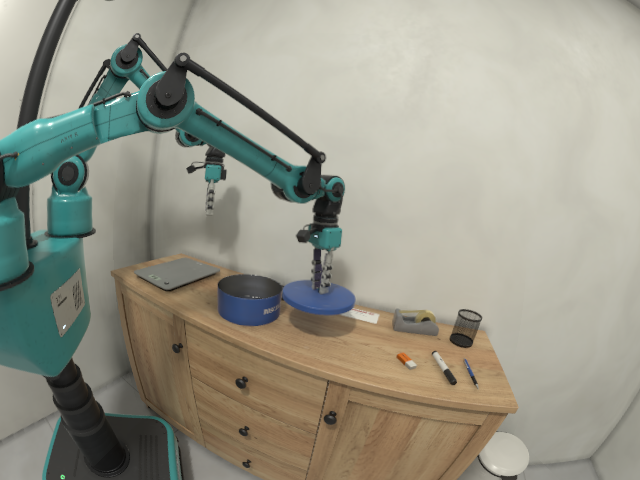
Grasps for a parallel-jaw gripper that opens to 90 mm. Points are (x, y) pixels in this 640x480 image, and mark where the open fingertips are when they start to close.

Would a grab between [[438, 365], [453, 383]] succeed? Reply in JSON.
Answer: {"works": false, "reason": "too_narrow"}

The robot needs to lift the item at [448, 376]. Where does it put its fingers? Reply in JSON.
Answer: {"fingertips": [[433, 368], [458, 380]]}

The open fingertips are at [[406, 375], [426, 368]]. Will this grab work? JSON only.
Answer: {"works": false, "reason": "misses"}

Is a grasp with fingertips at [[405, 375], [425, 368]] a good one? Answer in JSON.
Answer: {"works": false, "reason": "misses"}

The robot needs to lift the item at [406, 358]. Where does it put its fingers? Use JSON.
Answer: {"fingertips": [[397, 367], [417, 361]]}

